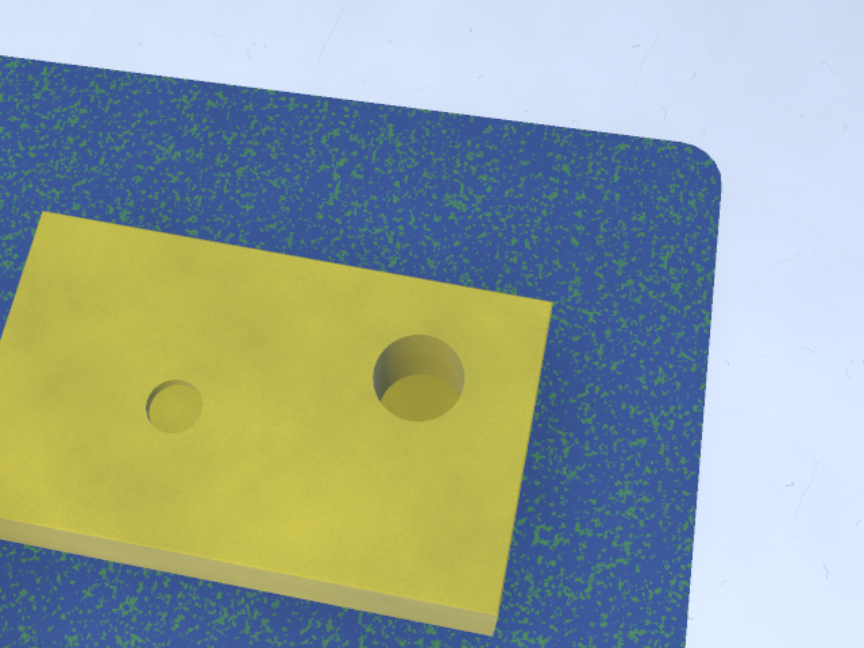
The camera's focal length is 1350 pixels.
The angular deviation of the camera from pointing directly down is 21°.
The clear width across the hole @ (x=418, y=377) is 0.030 metres.
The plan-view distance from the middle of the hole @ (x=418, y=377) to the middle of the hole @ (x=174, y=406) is 0.079 metres.
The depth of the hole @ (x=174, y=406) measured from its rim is 0.005 metres.
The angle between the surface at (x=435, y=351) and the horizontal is 90°.
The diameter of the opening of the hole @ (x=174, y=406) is 0.018 metres.
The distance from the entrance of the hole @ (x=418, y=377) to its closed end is 0.040 metres.
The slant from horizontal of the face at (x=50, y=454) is 0°.
